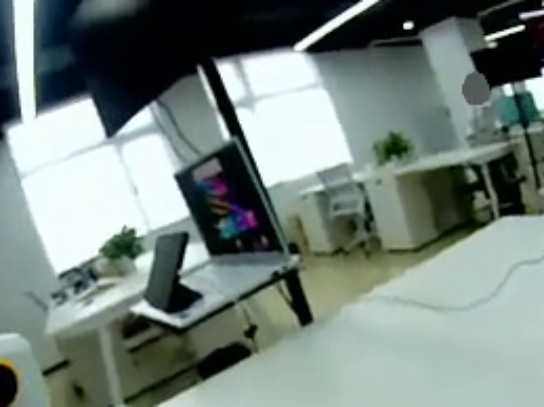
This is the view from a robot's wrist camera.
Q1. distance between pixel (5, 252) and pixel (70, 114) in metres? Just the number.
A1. 1.57

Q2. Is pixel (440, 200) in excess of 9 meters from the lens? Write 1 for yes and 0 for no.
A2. 0

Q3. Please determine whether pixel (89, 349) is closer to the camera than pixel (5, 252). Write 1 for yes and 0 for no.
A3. 1

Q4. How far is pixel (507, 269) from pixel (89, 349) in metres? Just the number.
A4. 2.57

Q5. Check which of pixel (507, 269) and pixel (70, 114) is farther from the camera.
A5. pixel (70, 114)

